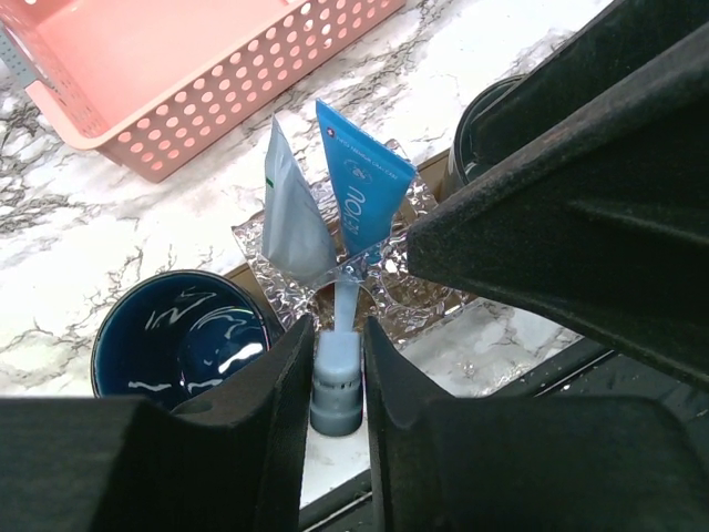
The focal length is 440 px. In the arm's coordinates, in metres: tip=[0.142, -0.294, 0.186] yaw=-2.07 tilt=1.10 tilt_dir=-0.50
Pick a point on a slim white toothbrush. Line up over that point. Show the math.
Slim white toothbrush: at (335, 382)
Going straight down, the gripper lands at: (338, 326)
Error right in the image ~ 0.001 m
Error up in the image ~ -0.018 m
Image right, in the arm's axes = (cos(yaw), sin(yaw)) = (cos(-2.07), sin(-2.07)) = (-0.479, -0.878)
Image up, in the arm's axes = (-sin(yaw), cos(yaw)) = (0.878, -0.479)
Move = error right * image right + error up * image up = 0.001 * (-0.479, -0.878) + (-0.018) * (0.878, -0.479) = (-0.016, 0.008) m
Goal = tip + move = (0.142, -0.294) + (-0.016, 0.008) = (0.126, -0.286) m
Distance to move = sqrt((-0.016)**2 + 0.008**2) = 0.018 m
Lined up to begin with (within 0.02 m)? 0.018 < 0.02, so yes
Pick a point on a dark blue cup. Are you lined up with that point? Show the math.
Dark blue cup: at (183, 338)
Going straight down, the gripper lands at: (338, 326)
Error right in the image ~ -0.109 m
Error up in the image ~ 0.006 m, after correcting for the viewing angle (in raw pixels, the point is below the landing spot)
Image right, in the arm's axes = (cos(yaw), sin(yaw)) = (cos(-2.07), sin(-2.07)) = (-0.479, -0.878)
Image up, in the arm's axes = (-sin(yaw), cos(yaw)) = (0.878, -0.479)
Move = error right * image right + error up * image up = -0.109 * (-0.479, -0.878) + 0.006 * (0.878, -0.479) = (0.057, 0.093) m
Goal = tip + move = (0.142, -0.294) + (0.057, 0.093) = (0.199, -0.201) m
Distance to move = sqrt(0.057**2 + 0.093**2) = 0.109 m
Lined up (within 0.02 m)? 0.109 >= 0.02, so no
